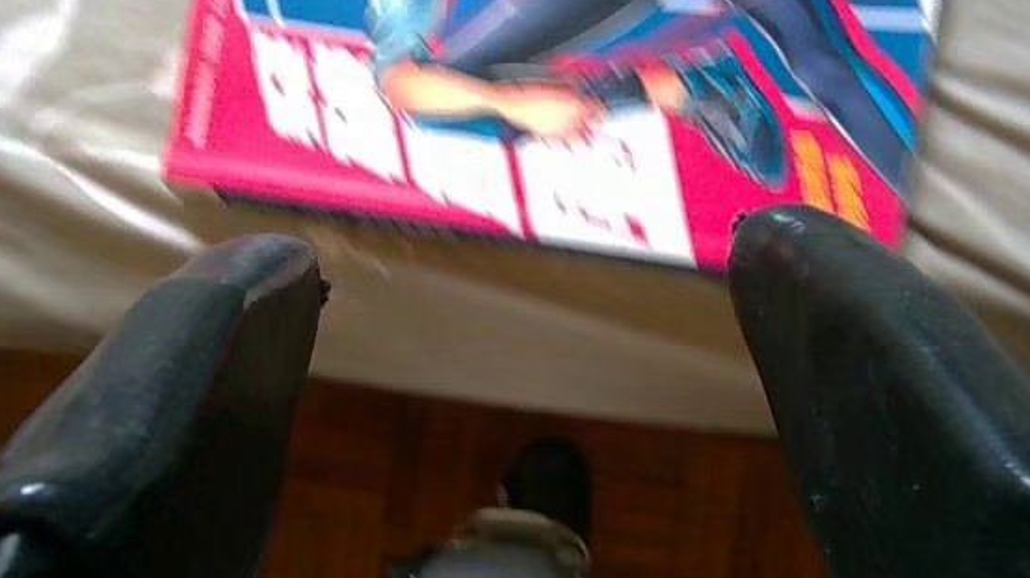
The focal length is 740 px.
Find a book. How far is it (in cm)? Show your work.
Pixel: (612, 64)
Edge pixels: (184, 70), (926, 70)
Size in the image = 926 − 184 = 742 px
Real size ≈ 21.5 cm
Distance = focal length × real size ÷ size in the image = 740 × 21.5 ÷ 742 = 21.4 cm
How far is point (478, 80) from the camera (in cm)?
21.4
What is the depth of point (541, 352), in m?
0.245
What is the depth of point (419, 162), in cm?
21.8
